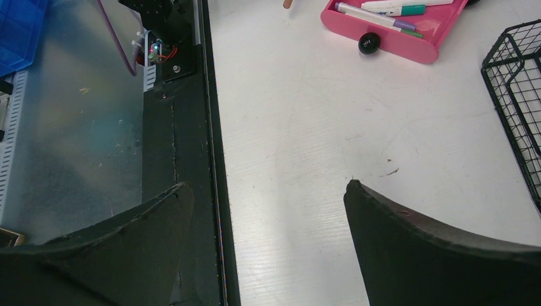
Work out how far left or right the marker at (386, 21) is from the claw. Right by 16.8 centimeters
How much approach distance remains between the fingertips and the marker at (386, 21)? 32.0 centimeters
